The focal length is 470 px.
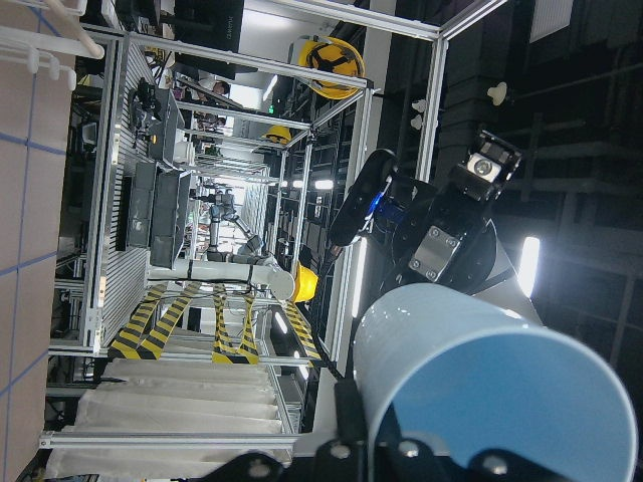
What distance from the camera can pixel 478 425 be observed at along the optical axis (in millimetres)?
187

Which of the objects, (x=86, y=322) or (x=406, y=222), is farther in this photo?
(x=86, y=322)

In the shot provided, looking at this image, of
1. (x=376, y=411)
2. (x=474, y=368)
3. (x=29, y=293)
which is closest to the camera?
(x=376, y=411)

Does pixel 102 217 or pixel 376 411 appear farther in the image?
pixel 102 217

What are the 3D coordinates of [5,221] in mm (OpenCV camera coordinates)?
(-567, -38, 826)

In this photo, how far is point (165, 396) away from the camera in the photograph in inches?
106.50

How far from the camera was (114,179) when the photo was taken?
1.688 m

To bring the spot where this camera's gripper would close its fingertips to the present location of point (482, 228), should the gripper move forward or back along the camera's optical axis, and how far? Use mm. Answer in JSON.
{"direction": "forward", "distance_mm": 114}

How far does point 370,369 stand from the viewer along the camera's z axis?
152mm

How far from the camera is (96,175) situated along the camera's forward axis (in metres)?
1.623

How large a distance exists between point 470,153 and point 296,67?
1.642 m

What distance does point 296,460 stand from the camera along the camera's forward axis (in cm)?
11.7

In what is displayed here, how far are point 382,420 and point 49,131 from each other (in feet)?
3.566

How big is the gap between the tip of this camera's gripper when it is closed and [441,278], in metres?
0.151

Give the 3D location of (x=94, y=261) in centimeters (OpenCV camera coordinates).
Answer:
(-80.9, 6.6, 164.3)

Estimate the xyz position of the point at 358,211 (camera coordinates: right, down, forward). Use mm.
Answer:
(27, -25, 368)

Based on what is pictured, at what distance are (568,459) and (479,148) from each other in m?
0.169

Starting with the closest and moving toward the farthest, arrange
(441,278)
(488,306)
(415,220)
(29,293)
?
(488,306) < (441,278) < (415,220) < (29,293)

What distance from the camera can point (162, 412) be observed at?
262.3cm

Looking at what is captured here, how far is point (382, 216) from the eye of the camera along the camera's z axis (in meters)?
0.371

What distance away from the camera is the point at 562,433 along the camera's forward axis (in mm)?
161

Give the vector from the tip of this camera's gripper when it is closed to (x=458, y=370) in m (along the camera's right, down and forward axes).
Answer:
(0.043, -0.005, 0.033)

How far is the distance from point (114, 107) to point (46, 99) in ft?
2.366

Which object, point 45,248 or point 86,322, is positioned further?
point 86,322

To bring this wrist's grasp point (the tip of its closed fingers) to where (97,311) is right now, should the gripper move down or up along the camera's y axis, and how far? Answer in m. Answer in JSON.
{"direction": "down", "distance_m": 0.191}

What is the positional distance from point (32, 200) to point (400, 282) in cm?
91.4

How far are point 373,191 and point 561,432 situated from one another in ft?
0.764
